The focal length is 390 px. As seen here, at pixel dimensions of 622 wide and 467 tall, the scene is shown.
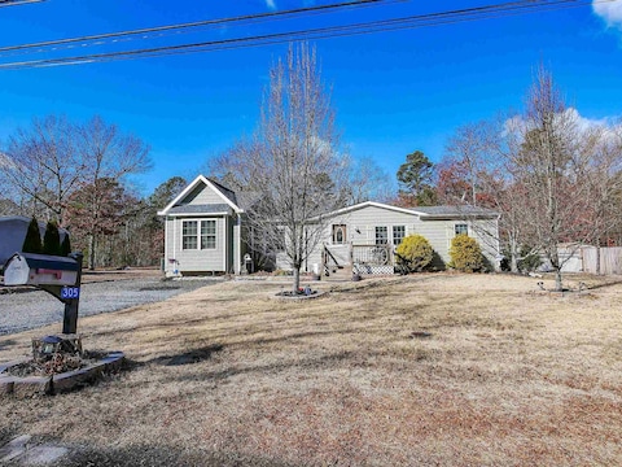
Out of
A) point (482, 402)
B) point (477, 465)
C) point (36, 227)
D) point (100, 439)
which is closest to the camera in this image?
point (477, 465)

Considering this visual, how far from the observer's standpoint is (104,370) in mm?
3919

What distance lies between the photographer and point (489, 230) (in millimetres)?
18109

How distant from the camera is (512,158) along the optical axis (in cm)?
1453

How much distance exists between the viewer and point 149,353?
480 centimetres

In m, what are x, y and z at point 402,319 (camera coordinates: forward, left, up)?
(6.75, -1.62, -1.52)

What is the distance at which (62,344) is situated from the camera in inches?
151

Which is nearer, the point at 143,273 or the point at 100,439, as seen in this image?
the point at 100,439

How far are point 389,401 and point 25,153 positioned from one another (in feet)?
116

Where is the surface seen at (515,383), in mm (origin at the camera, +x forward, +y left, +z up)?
(3571, -1919, -1405)

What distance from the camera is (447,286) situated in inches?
463

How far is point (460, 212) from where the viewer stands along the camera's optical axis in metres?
18.2

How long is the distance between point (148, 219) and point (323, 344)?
119ft

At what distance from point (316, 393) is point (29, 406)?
92.5 inches

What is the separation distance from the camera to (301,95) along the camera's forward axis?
9994 millimetres

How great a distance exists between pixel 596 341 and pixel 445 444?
13.0ft

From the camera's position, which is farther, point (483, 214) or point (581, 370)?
point (483, 214)

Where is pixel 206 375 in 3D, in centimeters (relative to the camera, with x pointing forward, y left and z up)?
(394, 105, -144)

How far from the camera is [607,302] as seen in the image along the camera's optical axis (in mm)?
8379

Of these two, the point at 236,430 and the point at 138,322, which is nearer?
the point at 236,430

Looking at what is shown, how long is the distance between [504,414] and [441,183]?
3185 centimetres

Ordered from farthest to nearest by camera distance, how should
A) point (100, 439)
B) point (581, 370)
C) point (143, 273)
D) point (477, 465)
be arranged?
point (143, 273) → point (581, 370) → point (100, 439) → point (477, 465)

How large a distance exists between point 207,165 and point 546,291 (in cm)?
3207
